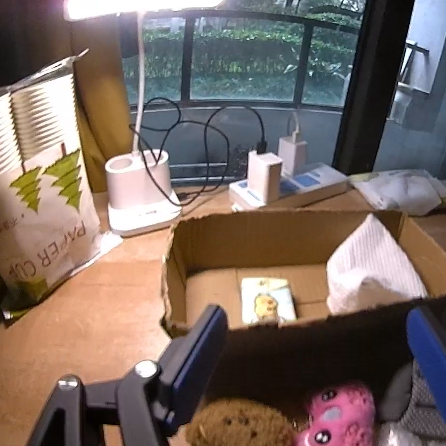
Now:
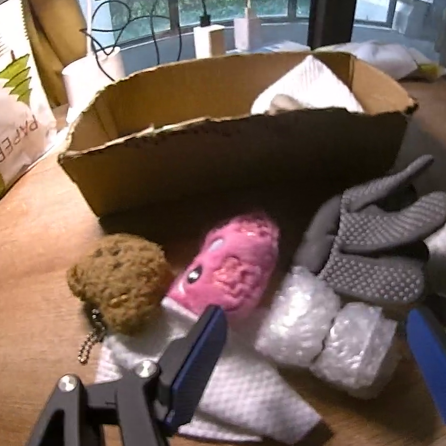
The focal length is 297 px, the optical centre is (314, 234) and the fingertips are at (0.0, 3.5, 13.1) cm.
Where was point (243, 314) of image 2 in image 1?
out of view
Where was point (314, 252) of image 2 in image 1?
[397, 407]
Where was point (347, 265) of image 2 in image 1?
[422, 415]
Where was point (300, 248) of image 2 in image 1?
[385, 403]
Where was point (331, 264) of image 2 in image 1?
[410, 414]
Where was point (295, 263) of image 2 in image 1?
[380, 414]
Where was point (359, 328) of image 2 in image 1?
out of view
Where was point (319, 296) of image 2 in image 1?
[413, 444]
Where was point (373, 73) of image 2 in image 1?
[423, 237]
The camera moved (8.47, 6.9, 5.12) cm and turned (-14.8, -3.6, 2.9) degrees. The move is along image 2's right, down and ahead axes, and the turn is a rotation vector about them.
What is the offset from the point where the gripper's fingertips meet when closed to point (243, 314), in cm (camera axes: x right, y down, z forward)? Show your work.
Same point in image 1: out of view, so can't triangulate
Depth ≈ 13.6 cm
Right of the camera ≈ -3.4 cm
Down from the camera ≈ 3.9 cm
From the fingertips = (right, down, depth) - fingertips = (-3.4, 3.9, 13.6) - (0.0, 3.5, 13.1) = (-3.4, 0.4, 0.5) cm
If I closed now, would that point be between the fingertips? maybe
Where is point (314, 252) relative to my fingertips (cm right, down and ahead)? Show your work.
Same point in image 1: (397, 407)
Lens distortion: too large to triangulate
Depth ≈ 17.2 cm
Right of the camera = (x - centre x) · depth / focal length = (314 - 314) · 17.2 / 297 = 0.0 cm
Down from the camera = (y - centre y) · depth / focal length = (252 - 234) · 17.2 / 297 = 1.0 cm
From the fingertips = (right, down, depth) - fingertips = (0.0, 1.0, 17.2) - (0.0, 3.5, 13.1) = (0.0, -2.5, 4.1) cm
If I closed now, would that point be between the fingertips? no
